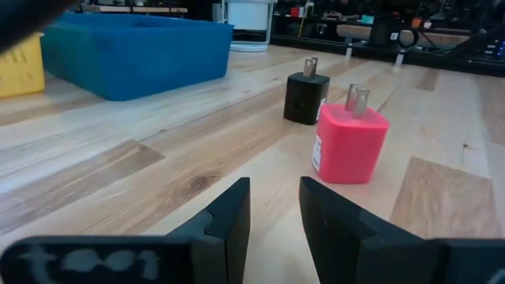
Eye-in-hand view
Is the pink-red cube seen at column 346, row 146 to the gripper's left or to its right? With the gripper as reference, the pink-red cube seen at column 346, row 146 sits to the right.
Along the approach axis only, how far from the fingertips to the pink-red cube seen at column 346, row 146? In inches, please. The gripper's remaining advance to be level with the pink-red cube seen at column 346, row 146 is 1.7in.
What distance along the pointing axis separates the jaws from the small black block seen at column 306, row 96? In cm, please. For the fingertips to be even with the small black block seen at column 306, row 96, the arm must advance 12.7cm.
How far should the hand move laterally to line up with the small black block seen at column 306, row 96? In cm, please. Laterally, the small black block seen at column 306, row 96 lies away from the gripper tips by 3.5cm right.
